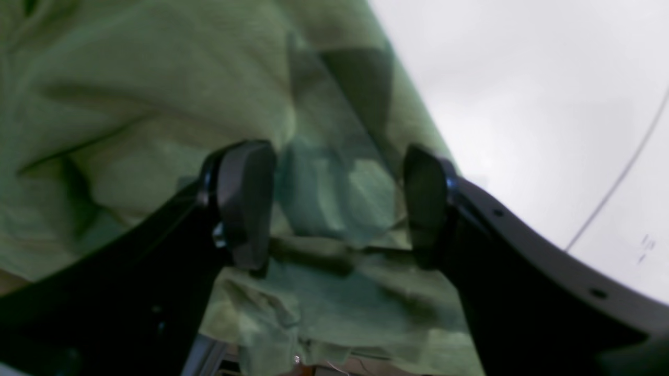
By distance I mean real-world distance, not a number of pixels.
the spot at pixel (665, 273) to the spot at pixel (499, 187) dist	109 millimetres.
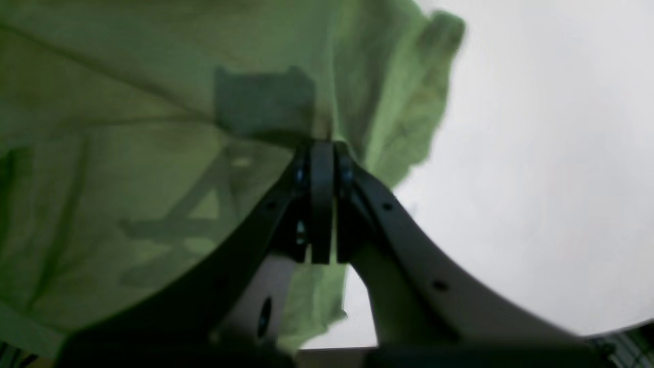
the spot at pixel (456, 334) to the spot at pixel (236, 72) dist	136 millimetres.
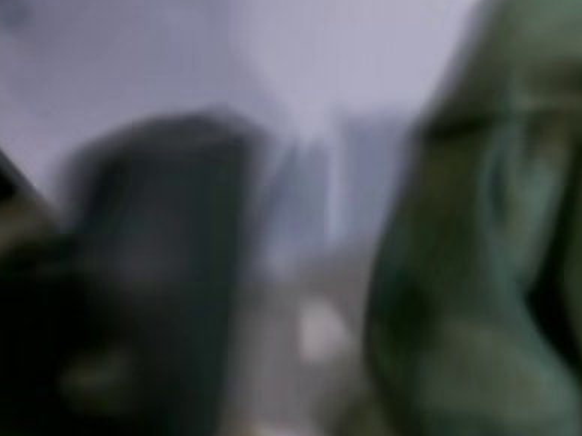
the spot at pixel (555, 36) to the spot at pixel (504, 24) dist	25 millimetres.
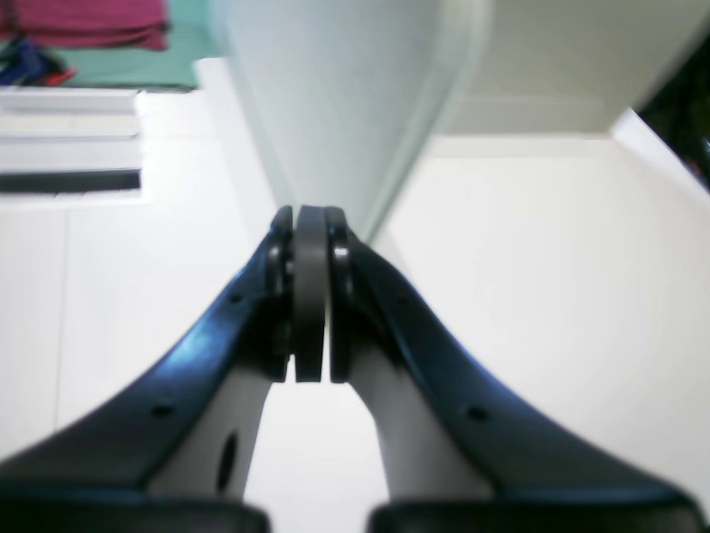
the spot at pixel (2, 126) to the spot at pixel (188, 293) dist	433 millimetres.
